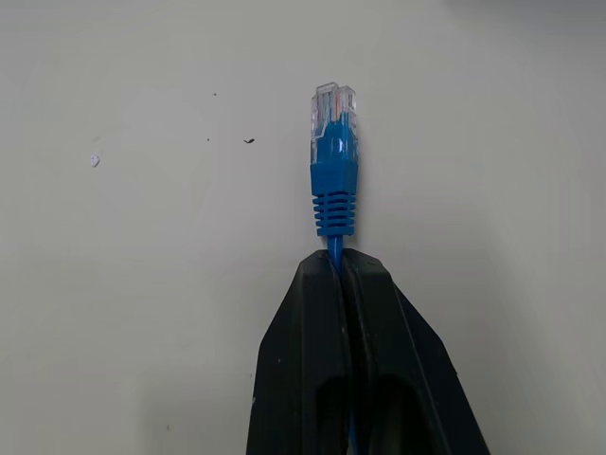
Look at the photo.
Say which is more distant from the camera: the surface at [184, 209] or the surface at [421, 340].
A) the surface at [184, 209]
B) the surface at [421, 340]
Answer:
A
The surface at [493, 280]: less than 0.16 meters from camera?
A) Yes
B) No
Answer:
A
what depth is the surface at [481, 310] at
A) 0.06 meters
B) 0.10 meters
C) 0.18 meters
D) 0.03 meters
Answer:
B
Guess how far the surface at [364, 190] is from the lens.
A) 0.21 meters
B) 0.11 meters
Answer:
B
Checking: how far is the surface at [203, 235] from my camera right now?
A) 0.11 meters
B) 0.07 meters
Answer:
A
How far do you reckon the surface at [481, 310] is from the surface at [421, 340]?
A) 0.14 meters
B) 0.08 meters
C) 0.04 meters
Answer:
C
